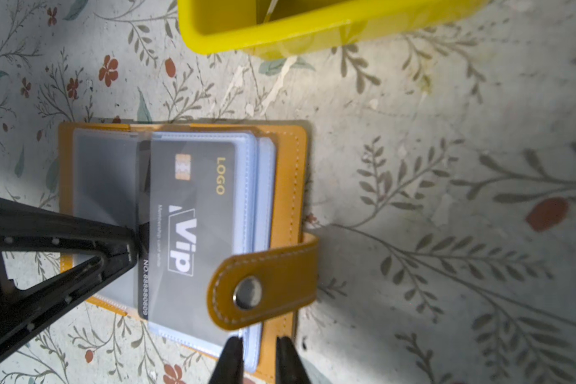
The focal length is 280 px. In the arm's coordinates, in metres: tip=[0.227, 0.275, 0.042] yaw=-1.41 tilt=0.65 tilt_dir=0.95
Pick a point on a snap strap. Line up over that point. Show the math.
Snap strap: at (263, 285)
Spot straight below the gripper: (288, 317)
Gap right in the picture ≈ 0.006 m (measured parallel to the ground, though from here the point appears left of the landing spot)
Gap up in the picture ≈ 0.024 m
Picture right, in the arm's axes = (cos(yaw), sin(yaw)) = (cos(-1.41), sin(-1.41)) = (0.160, -0.987)
Picture up, in the arm's axes = (-sin(yaw), cos(yaw)) = (0.987, 0.160)
Move = gap right · picture right + gap up · picture up = 0.006 · (0.160, -0.987) + 0.024 · (0.987, 0.160) = (0.025, -0.002) m
Target = tip + move = (0.227, 0.275) + (0.025, -0.002) = (0.252, 0.273) m
Length of the move = √(0.025² + (-0.002)²) = 0.025 m
Already lined up (within 0.02 m)? 0.025 ≥ 0.02, so no
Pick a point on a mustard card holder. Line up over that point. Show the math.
Mustard card holder: at (291, 189)
Spot straight below the gripper: (288, 317)
Gap right in the picture ≈ 0.003 m
Gap up in the picture ≈ 0.050 m
Picture right, in the arm's axes = (cos(yaw), sin(yaw)) = (cos(-1.41), sin(-1.41)) = (0.160, -0.987)
Picture up, in the arm's axes = (-sin(yaw), cos(yaw)) = (0.987, 0.160)
Move = gap right · picture right + gap up · picture up = 0.003 · (0.160, -0.987) + 0.050 · (0.987, 0.160) = (0.050, 0.005) m
Target = tip + move = (0.227, 0.275) + (0.050, 0.005) = (0.277, 0.280) m
Length of the move = √(0.050² + 0.005²) = 0.050 m
Already lined up (within 0.02 m)? 0.050 ≥ 0.02, so no
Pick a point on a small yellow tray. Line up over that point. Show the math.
Small yellow tray: at (307, 23)
Spot straight below the gripper: (288, 317)
Gap right in the picture ≈ 0.022 m
Gap up in the picture ≈ 0.091 m
Picture right, in the arm's axes = (cos(yaw), sin(yaw)) = (cos(-1.41), sin(-1.41)) = (0.160, -0.987)
Picture up, in the arm's axes = (-sin(yaw), cos(yaw)) = (0.987, 0.160)
Move = gap right · picture right + gap up · picture up = 0.022 · (0.160, -0.987) + 0.091 · (0.987, 0.160) = (0.093, -0.007) m
Target = tip + move = (0.227, 0.275) + (0.093, -0.007) = (0.320, 0.268) m
Length of the move = √(0.093² + (-0.007)²) = 0.093 m
Already lined up (within 0.02 m)? 0.093 ≥ 0.02, so no
